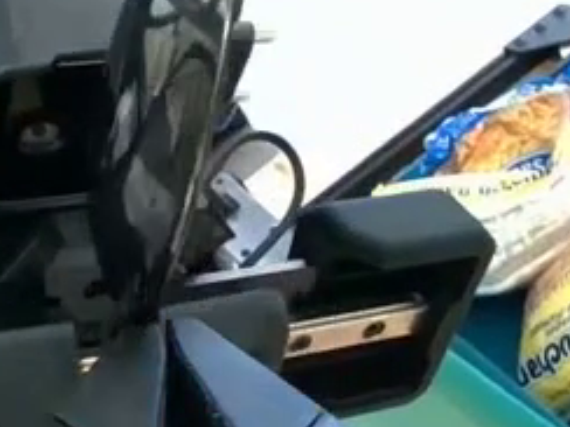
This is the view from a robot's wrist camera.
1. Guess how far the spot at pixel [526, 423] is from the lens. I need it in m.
The spot at pixel [526, 423] lies at roughly 0.422 m from the camera.
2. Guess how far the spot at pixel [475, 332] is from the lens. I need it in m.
The spot at pixel [475, 332] lies at roughly 0.528 m from the camera.
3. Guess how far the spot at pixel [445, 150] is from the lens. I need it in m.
The spot at pixel [445, 150] lies at roughly 0.530 m from the camera.
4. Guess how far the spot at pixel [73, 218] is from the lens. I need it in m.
The spot at pixel [73, 218] lies at roughly 0.162 m from the camera.
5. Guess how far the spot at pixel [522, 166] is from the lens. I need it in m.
The spot at pixel [522, 166] lies at roughly 0.536 m from the camera.
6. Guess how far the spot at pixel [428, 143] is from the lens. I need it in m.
The spot at pixel [428, 143] lies at roughly 0.544 m from the camera.
